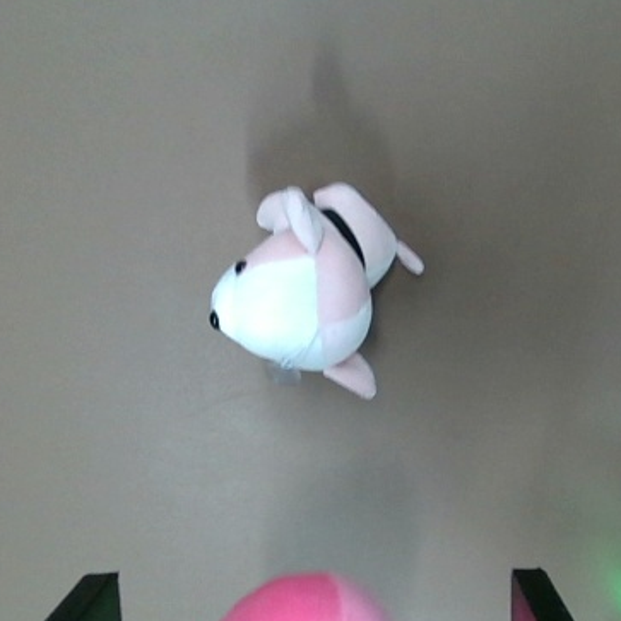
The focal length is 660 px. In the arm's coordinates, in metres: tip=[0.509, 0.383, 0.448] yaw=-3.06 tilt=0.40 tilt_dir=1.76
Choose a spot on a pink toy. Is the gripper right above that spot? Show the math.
Pink toy: at (293, 303)
Spot straight below the gripper: (315, 152)
Offset right in the picture: about -0.017 m
Offset up in the picture: about -0.062 m
Picture right, in the arm's axes = (cos(yaw), sin(yaw)) = (cos(-3.06), sin(-3.06)) = (-0.997, -0.082)
Picture up, in the arm's axes = (-sin(yaw), cos(yaw)) = (0.082, -0.997)
Move = offset right * picture right + offset up * picture up = -0.017 * (-0.997, -0.082) + (-0.062) * (0.082, -0.997) = (0.012, 0.063) m
Target = tip + move = (0.509, 0.383) + (0.012, 0.063) = (0.521, 0.446) m
Length of the move = sqrt(0.012^2 + 0.063^2) = 0.064 m
Lined up (within 0.02 m)? 0.064 >= 0.02, so no
